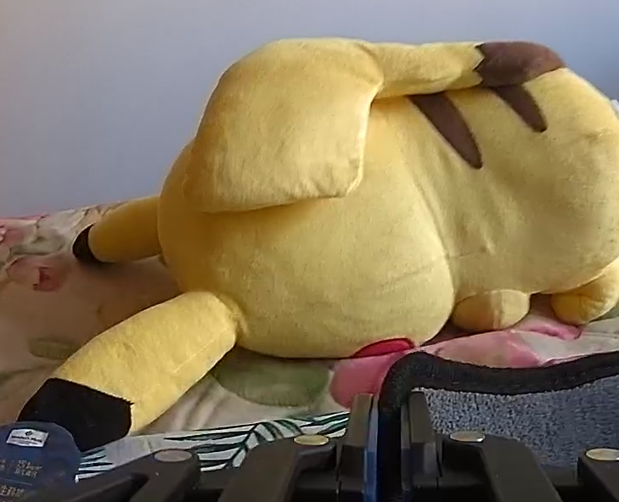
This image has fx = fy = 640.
How far is the surface at column 6, row 119 from where the picture was taken?
54.9 inches.
Between the surface at column 270, row 179 and the surface at column 6, row 119, how far is it?
50.3 inches.
Need depth of the surface at column 561, row 126 from the camera.
17.1 inches.
What's the depth of the surface at column 111, row 340 in this frame?
14.7 inches.
the surface at column 82, row 2 further than 70 inches from cam
Return a boolean.
False
Camera distance of the surface at column 327, row 389?
16.3 inches.
